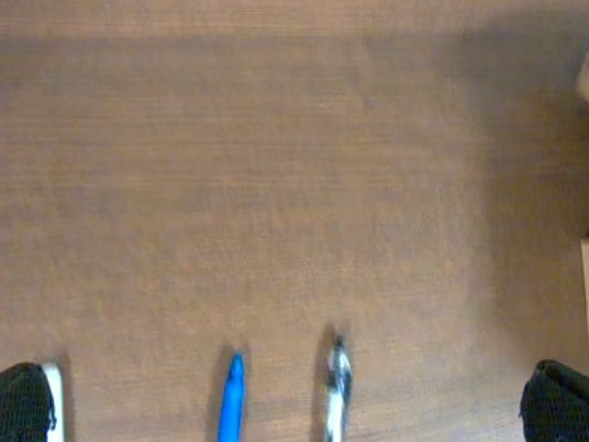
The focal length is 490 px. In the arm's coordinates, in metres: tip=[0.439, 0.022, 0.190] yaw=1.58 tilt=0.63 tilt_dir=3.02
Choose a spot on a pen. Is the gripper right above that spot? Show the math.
Pen: pixel (232, 403)
Spot straight below the gripper: (262, 327)
Error right in the picture ≈ -0.016 m
Error up in the picture ≈ -0.042 m
Picture right, in the arm's axes = (cos(yaw), sin(yaw)) = (cos(1.58), sin(1.58)) = (-0.009, 1.000)
Picture up, in the arm's axes = (-sin(yaw), cos(yaw)) = (-1.000, -0.009)
Move = error right × picture right + error up × picture up = -0.016 × (-0.009, 1.000) + (-0.042) × (-1.000, -0.009) = (0.042, -0.016) m
Target = tip + move = (0.439, 0.022) + (0.042, -0.016) = (0.481, 0.006) m
Distance to move = √(0.042² + (-0.016)²) = 0.045 m
Lined up (within 0.02 m)? 0.045 ≥ 0.02, so no
